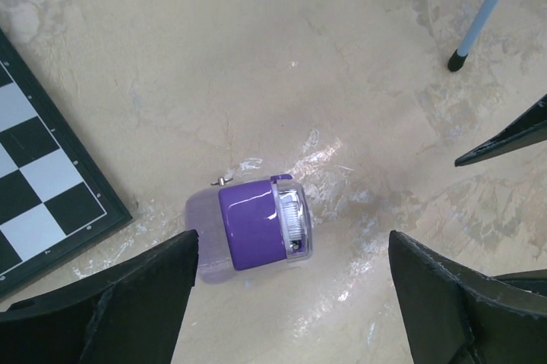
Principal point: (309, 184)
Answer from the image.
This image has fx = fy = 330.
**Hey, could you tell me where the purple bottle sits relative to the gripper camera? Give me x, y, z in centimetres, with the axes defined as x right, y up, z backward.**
(-2.8, -1.4, -14.6)

